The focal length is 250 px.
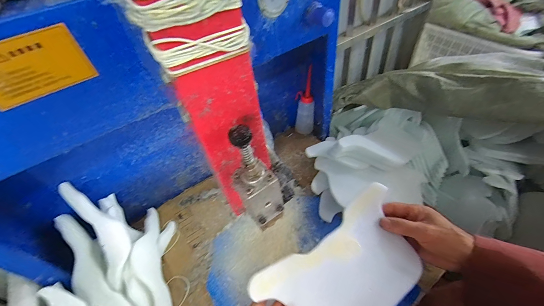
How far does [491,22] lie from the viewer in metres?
1.575

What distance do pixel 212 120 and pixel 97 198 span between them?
1.473 feet

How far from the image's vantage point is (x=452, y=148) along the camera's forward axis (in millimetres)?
677

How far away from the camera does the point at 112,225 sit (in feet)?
1.472

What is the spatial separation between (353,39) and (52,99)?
738 millimetres

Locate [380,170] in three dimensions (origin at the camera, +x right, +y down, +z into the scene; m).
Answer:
(0.242, 0.038, 0.551)

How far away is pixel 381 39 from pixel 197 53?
838 mm

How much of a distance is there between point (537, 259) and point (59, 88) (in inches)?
24.16

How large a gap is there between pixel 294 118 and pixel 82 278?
59.1 centimetres

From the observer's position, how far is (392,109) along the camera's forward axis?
27.57 inches

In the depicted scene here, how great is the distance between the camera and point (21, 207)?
428 millimetres

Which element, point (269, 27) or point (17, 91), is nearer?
point (17, 91)

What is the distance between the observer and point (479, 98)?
511 millimetres

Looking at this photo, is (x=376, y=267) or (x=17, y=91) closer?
(x=17, y=91)

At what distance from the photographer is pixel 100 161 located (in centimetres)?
47.0

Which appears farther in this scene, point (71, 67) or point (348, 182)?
point (348, 182)

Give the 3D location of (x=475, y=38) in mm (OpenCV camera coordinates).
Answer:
(1318, -739, 1601)

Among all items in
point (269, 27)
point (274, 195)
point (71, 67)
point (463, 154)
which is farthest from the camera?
point (463, 154)

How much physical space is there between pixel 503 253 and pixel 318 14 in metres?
0.437

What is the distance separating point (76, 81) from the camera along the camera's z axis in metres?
0.289

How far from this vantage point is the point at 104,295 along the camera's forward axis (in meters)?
0.423

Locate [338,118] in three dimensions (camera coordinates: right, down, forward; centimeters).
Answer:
(21.6, -11.1, 79.9)

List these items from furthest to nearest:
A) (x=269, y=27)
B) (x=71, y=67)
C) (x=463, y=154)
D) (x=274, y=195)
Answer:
(x=463, y=154)
(x=269, y=27)
(x=71, y=67)
(x=274, y=195)
